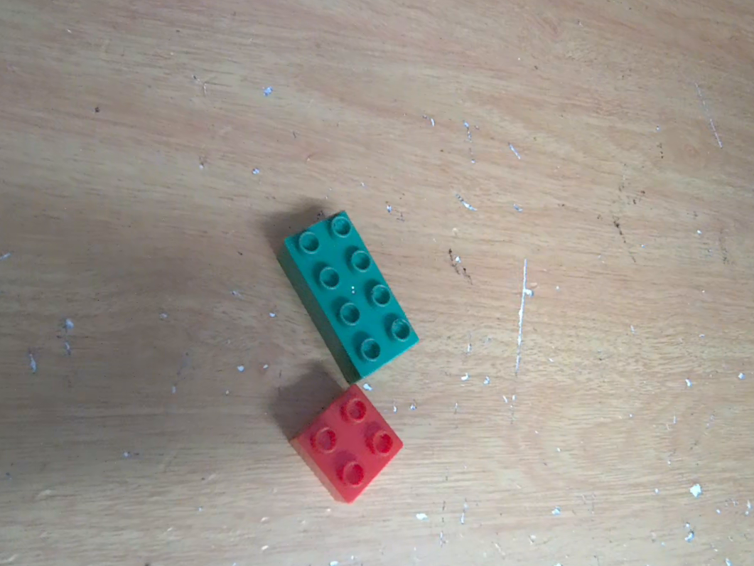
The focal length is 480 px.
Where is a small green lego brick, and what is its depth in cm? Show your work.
Pixel: (327, 262)
Edge pixels: (308, 228), (385, 363)
Apparent size = sqrt((385 - 308)^2 + (363 - 228)^2) = 155 px
Actual size ≈ 6.3 cm
Distance = focal length * actual size / apparent size = 480 * 6.3 / 155 = 19.5 cm
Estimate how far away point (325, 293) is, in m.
0.203
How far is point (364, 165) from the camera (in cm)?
24.3
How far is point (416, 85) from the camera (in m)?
0.267
